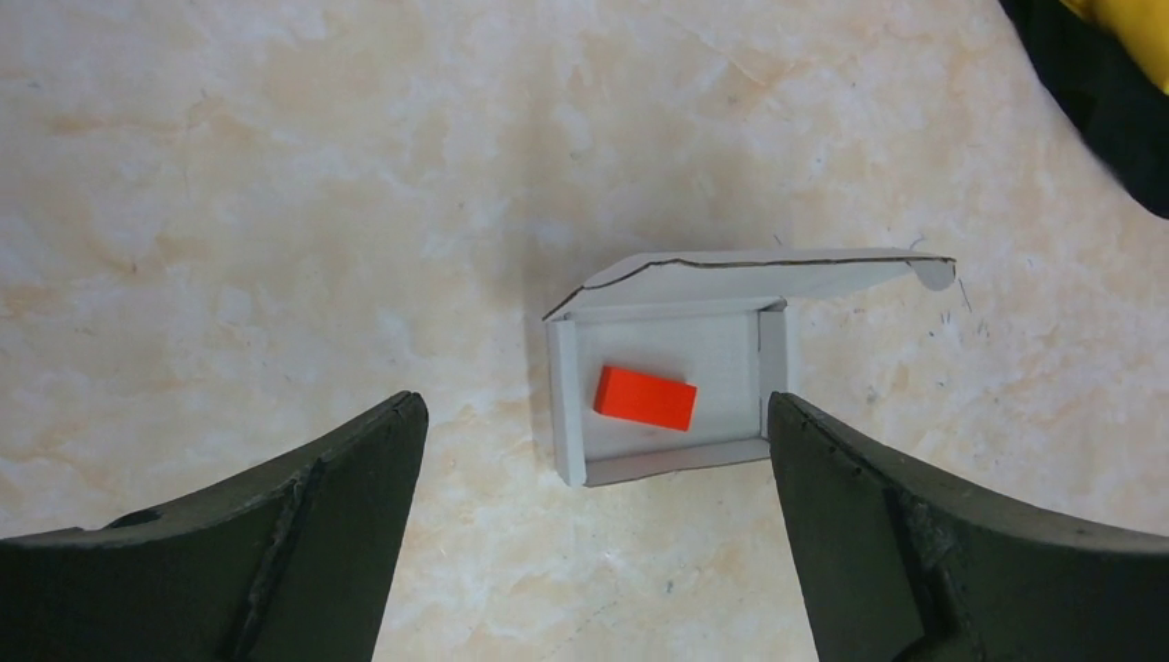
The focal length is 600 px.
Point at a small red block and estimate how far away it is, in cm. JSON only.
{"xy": [643, 399], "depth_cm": 30.3}
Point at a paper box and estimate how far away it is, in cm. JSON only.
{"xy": [680, 316], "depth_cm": 32.6}
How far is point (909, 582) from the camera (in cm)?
8.2
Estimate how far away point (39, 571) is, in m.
0.05
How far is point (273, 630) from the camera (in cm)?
8.1
